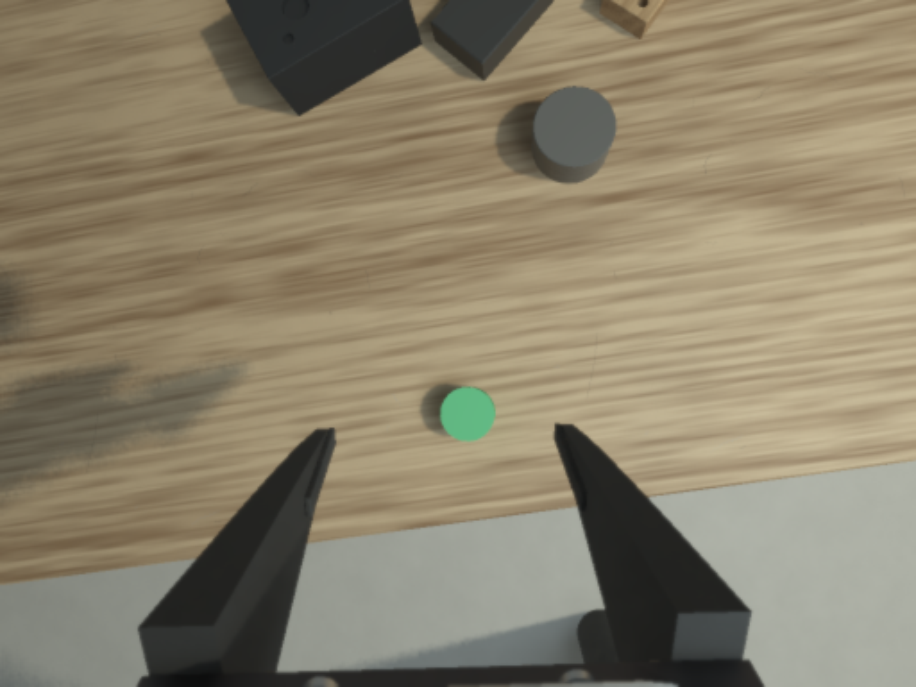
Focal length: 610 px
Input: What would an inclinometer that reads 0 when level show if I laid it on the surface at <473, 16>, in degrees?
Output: 0
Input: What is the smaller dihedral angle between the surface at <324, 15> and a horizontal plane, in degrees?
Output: 0
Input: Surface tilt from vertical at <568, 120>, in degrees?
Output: 90
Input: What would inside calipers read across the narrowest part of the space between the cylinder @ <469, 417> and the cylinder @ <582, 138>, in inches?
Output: 5.9
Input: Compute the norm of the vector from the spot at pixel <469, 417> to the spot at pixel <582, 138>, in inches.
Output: 7.5
